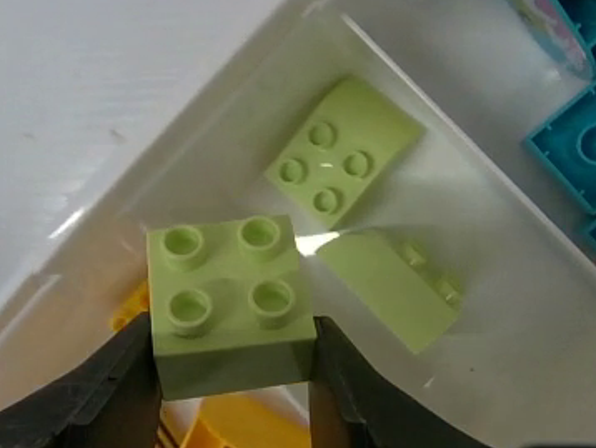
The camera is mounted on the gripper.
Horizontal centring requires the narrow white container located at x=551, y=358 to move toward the left.
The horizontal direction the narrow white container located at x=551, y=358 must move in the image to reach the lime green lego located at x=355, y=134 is left.
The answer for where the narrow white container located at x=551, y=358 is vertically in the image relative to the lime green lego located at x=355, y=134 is down.
